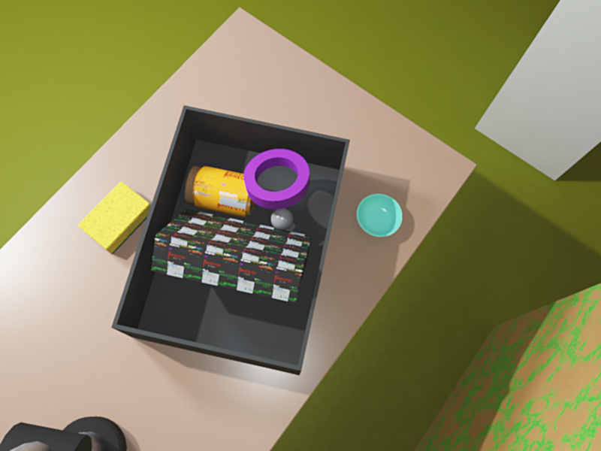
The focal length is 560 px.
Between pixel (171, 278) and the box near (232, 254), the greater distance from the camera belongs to pixel (171, 278).
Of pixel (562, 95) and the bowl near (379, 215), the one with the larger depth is pixel (562, 95).
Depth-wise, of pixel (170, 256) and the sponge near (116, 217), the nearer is pixel (170, 256).
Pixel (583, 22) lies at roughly 136.8 centimetres from the camera.
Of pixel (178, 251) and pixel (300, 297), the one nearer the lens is pixel (178, 251).
